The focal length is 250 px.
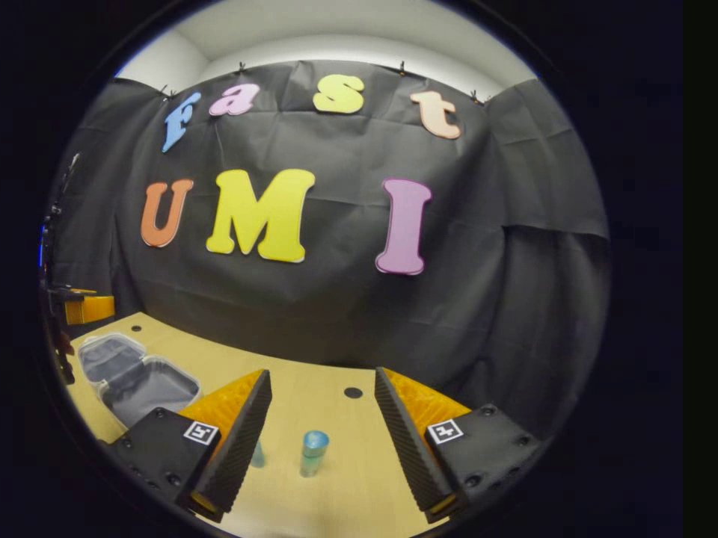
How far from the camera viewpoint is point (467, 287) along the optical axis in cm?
83.1

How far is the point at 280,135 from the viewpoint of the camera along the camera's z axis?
28.53 inches

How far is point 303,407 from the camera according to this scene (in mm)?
524

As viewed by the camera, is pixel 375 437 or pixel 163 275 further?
pixel 163 275

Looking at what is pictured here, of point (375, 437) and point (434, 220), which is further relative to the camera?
point (434, 220)

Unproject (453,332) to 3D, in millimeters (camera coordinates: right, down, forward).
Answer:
(350, 246, 818)

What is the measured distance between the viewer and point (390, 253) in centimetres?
75.5

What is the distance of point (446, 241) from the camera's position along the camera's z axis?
80.9cm

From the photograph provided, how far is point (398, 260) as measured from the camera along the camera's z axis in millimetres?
759

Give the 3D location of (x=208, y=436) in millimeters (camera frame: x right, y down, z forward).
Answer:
(-50, 66, 53)

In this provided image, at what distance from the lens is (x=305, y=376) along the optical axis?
2.237 ft

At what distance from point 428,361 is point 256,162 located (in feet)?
3.278

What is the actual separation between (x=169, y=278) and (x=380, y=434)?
0.954 m

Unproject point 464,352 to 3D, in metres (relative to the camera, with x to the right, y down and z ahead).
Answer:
(0.423, 0.350, 0.847)

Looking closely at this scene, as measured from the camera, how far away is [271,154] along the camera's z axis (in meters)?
0.723

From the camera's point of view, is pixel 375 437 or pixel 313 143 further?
pixel 313 143

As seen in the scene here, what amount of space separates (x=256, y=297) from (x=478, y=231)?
2.700ft

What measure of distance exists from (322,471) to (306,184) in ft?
2.829

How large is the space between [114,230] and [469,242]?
157.0cm

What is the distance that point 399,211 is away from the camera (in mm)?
752

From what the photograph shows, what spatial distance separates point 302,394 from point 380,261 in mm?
500
